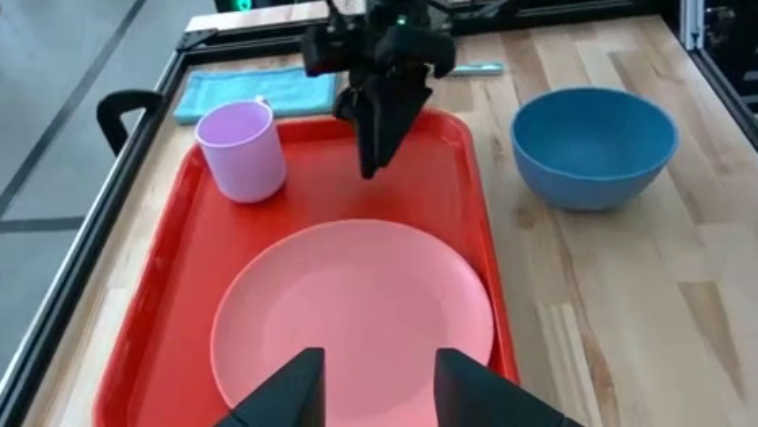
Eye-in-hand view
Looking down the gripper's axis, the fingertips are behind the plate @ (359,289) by 380 mm.
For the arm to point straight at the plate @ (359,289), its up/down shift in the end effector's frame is 122 mm down.
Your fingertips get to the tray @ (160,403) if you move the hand 168 mm left, 201 mm down and 303 mm forward.
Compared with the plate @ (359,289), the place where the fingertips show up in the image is lower.
